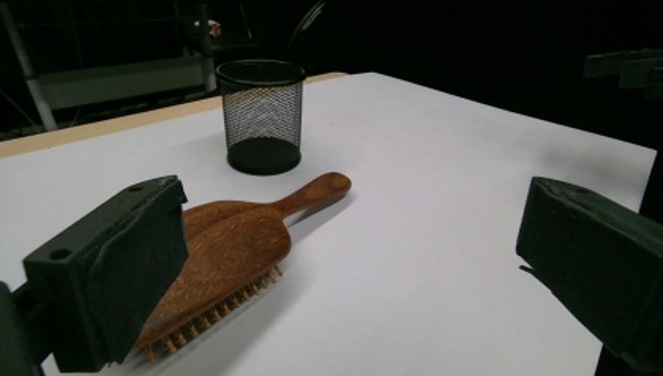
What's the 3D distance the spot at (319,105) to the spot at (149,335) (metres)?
Approx. 0.440 m.
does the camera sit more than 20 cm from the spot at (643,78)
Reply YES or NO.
YES.
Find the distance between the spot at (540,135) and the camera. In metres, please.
Approx. 0.519 m.
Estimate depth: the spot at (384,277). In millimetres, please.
Approx. 254 mm.
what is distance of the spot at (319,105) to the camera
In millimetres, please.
Approx. 553 mm.
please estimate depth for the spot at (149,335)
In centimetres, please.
Approx. 17.3 cm.
